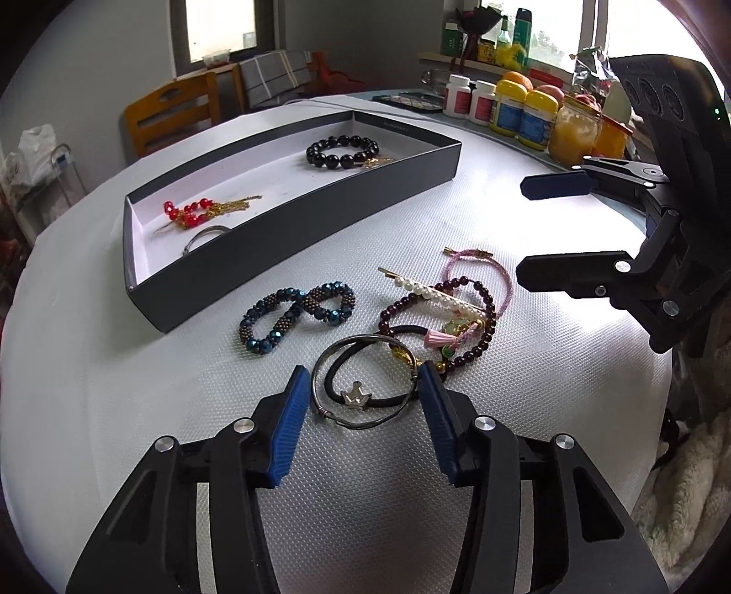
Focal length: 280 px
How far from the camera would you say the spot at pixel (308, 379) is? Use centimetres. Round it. 11 centimetres
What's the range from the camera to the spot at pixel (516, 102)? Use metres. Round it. 0.35 metres
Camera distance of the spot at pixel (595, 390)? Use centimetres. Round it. 12 centimetres
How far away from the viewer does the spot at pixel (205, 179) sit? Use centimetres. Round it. 24 centimetres
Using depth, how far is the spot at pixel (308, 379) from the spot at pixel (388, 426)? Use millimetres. 41 millimetres
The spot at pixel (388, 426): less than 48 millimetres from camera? no
